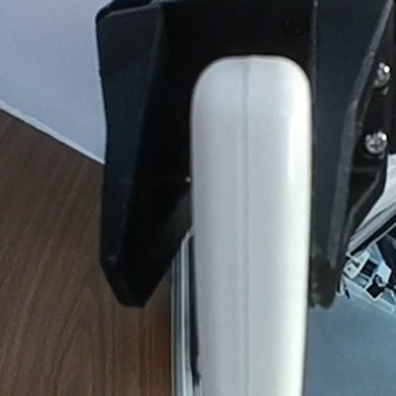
real distance the point at <269, 279> to the point at <331, 313> (centimeters) = 62.6
sensor-to-point at <123, 333> distance (centimeters) = 39.4
deeper object, the point at <154, 31> vs the point at <331, 313> = point at <331, 313>
the point at <369, 334> range from camera (centimeters) = 66.6
distance from the point at <369, 334> to the point at <218, 331> (centimeters) = 68.8
nearer of the point at <313, 341> and the point at <218, 331> = point at <218, 331>
